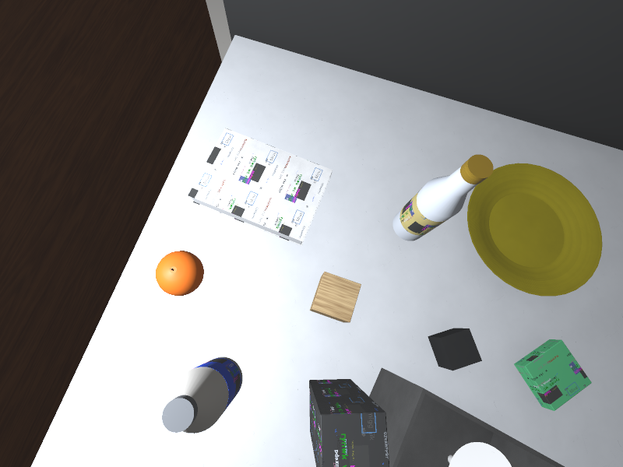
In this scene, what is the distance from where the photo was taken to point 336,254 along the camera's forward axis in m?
0.566

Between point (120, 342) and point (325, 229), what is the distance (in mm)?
377

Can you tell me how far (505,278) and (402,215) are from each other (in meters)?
0.210

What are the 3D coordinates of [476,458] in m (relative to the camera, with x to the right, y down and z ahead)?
(0.168, 0.229, 0.328)

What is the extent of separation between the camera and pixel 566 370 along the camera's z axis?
0.511 meters

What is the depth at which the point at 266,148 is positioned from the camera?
577 millimetres

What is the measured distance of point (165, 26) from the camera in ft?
1.799

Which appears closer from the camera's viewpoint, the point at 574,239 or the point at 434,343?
the point at 434,343

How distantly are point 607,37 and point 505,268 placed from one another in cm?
37.5

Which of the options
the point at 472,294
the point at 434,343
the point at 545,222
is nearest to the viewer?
the point at 434,343

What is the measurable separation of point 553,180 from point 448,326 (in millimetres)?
349

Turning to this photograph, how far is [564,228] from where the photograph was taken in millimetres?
602

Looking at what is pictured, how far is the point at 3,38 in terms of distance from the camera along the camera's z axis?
0.317 meters

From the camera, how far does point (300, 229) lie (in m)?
0.541

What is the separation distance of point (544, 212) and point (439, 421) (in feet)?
1.394

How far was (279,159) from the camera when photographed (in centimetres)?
57.2

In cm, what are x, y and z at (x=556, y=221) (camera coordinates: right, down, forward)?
(46.0, -2.3, 60.6)

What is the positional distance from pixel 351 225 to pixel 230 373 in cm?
31.1

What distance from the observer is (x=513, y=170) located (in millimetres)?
610

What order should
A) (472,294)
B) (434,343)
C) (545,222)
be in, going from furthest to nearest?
(545,222), (472,294), (434,343)

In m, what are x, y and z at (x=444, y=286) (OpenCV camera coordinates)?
(0.232, 0.093, 0.563)

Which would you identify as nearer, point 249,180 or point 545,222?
point 249,180

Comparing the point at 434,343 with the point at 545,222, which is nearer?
the point at 434,343
